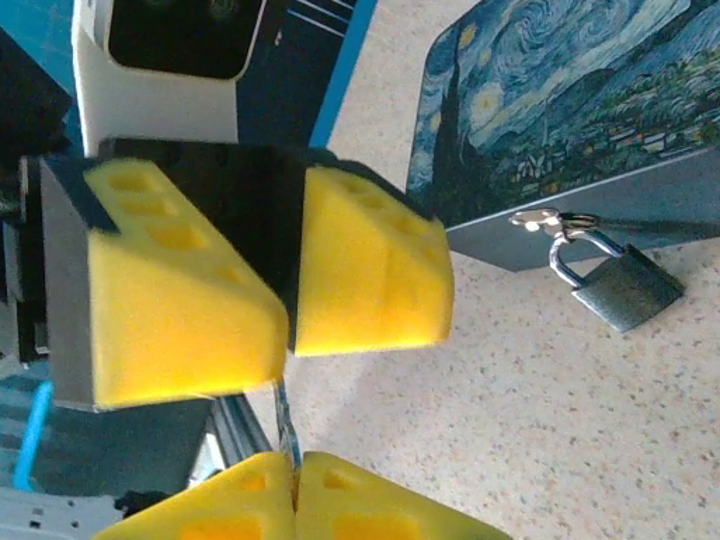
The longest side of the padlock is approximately 2.0 inches.
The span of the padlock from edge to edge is 1.2 inches.
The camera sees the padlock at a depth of 9.0 inches.
